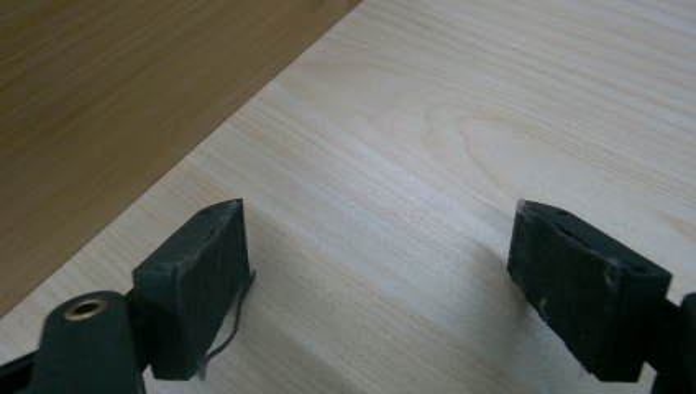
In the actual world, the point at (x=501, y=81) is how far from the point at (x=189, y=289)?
Estimated: 0.135 m.

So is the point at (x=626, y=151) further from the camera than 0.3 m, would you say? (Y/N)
N

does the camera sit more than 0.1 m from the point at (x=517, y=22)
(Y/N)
Y

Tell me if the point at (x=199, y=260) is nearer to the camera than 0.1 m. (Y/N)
Y

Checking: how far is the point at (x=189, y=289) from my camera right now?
The point at (x=189, y=289) sits about 0.062 m away.

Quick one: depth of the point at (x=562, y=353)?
I'd say 0.092 m.

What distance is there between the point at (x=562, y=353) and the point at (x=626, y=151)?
0.077 m

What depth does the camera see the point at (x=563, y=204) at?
Around 0.114 m.

